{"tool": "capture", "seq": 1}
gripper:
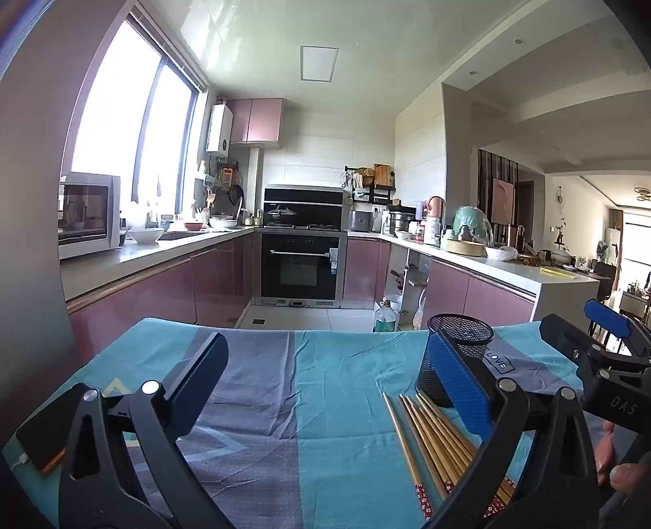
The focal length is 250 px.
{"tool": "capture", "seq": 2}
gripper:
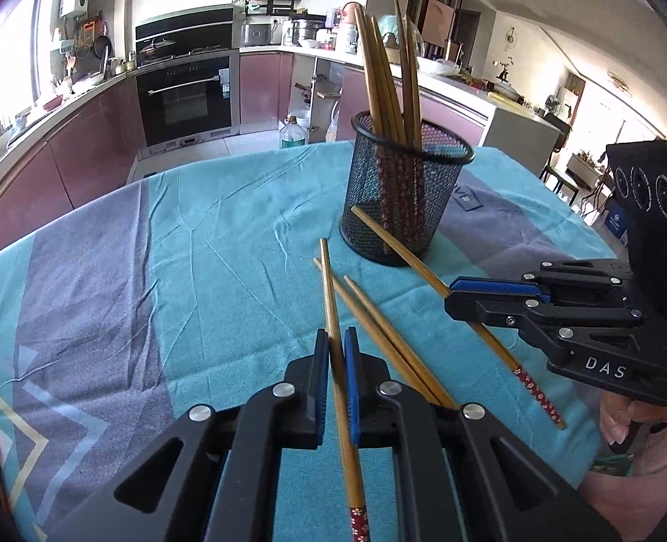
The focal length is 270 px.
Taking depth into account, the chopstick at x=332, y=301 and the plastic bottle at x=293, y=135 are 5.3 ft apart.
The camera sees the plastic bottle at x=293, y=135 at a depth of 4.9 ft.
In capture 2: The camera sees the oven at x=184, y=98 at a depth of 4.8 ft.
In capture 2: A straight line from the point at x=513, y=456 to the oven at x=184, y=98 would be 7.3 ft long.
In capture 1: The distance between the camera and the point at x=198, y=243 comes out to 3.3 ft.
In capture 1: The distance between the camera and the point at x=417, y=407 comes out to 0.8 ft.
